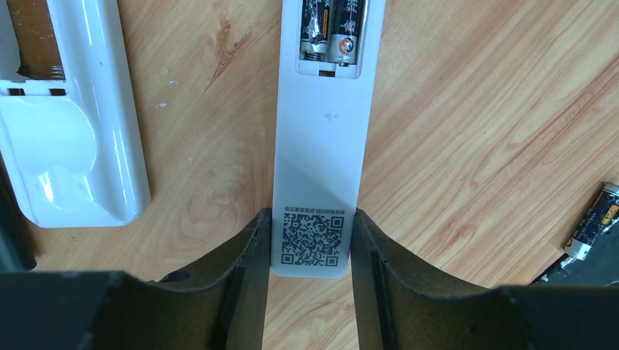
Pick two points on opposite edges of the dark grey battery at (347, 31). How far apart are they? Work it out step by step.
Real span ~ 1.0 cm
Endpoints: (331, 29), (359, 33)
Span in pixels = sqrt((359 - 331)**2 + (33 - 29)**2) = 28 px
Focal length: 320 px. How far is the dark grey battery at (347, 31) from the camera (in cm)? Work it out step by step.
Distance from the camera = focal length * real span / span in pixels = 320 * 1.0 / 28 = 11.4 cm
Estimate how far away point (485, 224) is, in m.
0.164
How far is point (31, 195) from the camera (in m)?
0.121
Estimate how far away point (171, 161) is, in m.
0.141
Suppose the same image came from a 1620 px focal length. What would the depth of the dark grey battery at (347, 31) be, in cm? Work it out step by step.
Distance from the camera = focal length * real span / span in pixels = 1620 * 1.0 / 28 = 57.9 cm
